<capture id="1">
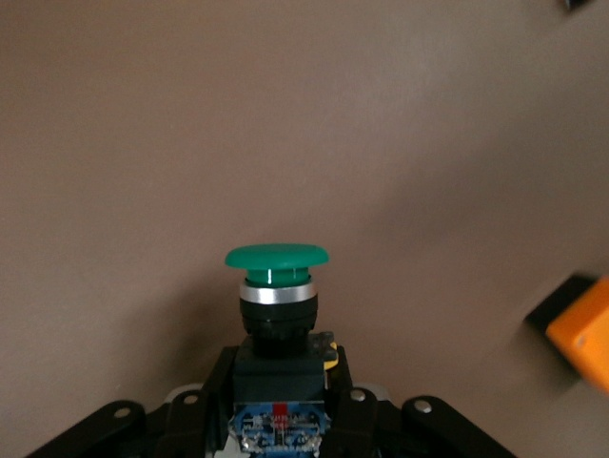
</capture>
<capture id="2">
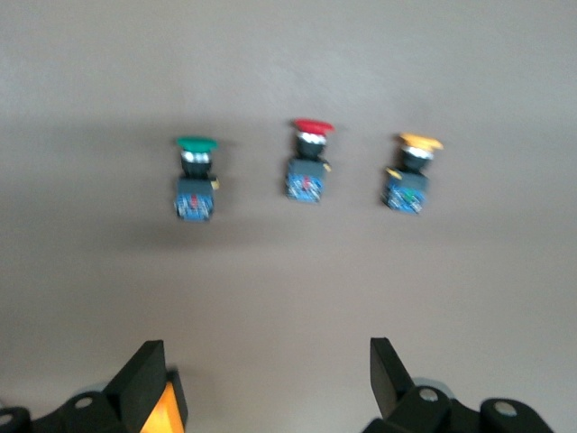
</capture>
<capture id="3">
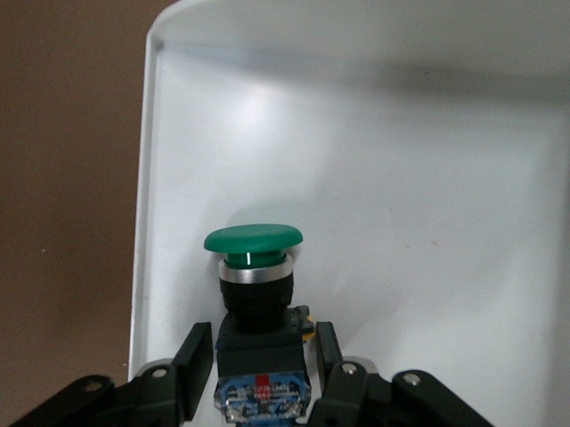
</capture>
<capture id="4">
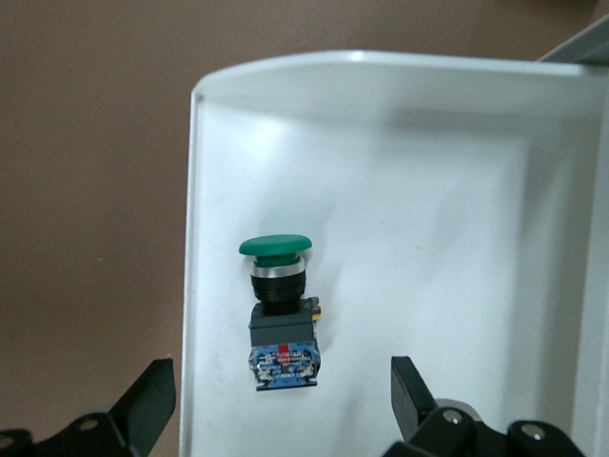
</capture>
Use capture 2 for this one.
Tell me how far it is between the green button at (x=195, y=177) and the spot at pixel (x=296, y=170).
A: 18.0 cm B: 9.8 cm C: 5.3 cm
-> B
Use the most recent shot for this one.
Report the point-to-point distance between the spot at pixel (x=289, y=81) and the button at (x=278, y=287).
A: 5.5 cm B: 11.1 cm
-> B
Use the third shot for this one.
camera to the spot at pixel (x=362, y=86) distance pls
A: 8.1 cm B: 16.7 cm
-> B
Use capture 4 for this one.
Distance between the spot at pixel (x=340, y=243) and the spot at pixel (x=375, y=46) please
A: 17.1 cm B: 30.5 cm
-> A
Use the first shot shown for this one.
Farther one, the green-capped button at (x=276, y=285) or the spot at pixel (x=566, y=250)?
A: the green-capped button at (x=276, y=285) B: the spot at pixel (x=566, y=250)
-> B
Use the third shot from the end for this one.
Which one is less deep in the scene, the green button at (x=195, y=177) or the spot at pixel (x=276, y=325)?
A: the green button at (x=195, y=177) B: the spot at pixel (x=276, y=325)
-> A
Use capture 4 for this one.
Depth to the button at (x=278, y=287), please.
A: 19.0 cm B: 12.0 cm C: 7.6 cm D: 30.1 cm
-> A
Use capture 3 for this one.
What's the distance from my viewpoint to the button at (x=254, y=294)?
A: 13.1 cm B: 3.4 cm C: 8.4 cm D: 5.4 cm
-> A
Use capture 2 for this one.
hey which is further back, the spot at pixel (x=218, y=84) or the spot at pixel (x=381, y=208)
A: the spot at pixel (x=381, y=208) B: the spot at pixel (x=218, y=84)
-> A
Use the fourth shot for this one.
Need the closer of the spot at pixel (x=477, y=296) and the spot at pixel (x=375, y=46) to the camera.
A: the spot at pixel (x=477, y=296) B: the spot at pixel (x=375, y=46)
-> A
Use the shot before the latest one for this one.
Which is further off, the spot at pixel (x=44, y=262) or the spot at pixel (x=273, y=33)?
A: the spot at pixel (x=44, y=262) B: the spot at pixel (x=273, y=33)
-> A
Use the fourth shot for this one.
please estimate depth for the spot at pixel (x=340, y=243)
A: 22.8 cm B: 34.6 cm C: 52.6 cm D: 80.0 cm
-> A
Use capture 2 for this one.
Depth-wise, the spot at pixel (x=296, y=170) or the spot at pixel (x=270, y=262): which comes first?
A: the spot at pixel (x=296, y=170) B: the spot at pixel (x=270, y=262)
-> A
